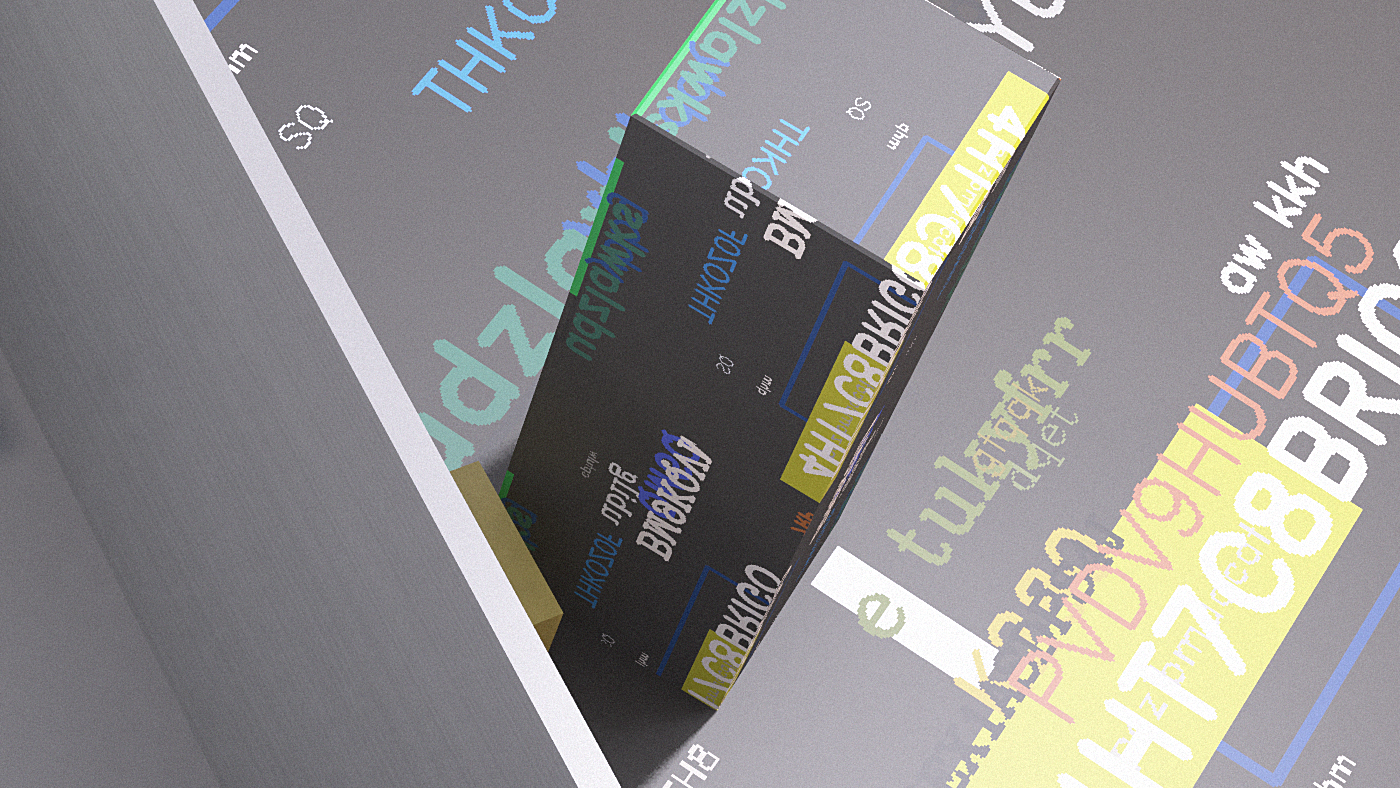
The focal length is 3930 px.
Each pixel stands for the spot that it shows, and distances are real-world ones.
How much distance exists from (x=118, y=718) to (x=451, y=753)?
19.1 centimetres

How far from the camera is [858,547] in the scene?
41.50 inches

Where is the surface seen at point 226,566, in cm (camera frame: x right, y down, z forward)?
(-11.0, 4.0, 91.1)

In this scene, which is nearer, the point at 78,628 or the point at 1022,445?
the point at 78,628

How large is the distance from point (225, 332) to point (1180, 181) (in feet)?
1.24

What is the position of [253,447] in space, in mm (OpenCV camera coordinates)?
(-98, 12, 864)

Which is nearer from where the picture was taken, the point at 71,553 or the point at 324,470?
the point at 324,470

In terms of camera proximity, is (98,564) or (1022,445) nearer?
(98,564)

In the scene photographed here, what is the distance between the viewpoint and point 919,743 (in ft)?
3.37

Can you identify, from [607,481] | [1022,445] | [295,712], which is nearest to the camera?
[295,712]

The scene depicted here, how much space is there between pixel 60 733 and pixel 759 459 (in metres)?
0.19

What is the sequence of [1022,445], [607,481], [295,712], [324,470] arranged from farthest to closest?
[1022,445] → [607,481] → [295,712] → [324,470]

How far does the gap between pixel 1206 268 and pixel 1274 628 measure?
11.5 cm

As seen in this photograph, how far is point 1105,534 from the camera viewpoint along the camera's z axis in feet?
3.52

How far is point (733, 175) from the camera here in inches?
33.41

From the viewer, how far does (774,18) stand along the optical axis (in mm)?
872

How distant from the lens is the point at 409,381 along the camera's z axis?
1.05 m

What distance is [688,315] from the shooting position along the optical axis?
0.90 metres

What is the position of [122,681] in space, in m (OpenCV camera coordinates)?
(-0.145, 0.072, 0.985)

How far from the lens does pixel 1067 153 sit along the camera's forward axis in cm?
113.6

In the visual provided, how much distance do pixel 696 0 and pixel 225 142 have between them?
1.117 feet

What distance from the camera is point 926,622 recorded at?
1047mm

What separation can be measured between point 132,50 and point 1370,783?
0.40m
